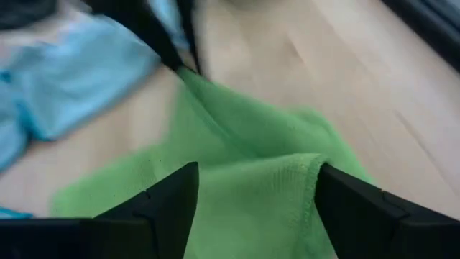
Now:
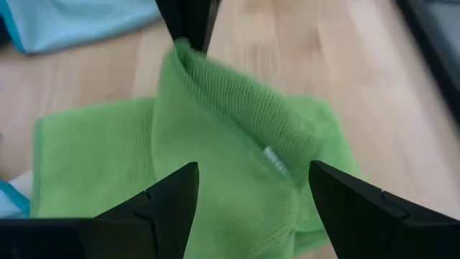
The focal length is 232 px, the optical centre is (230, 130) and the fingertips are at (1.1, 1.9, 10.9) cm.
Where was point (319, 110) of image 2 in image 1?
[308, 116]
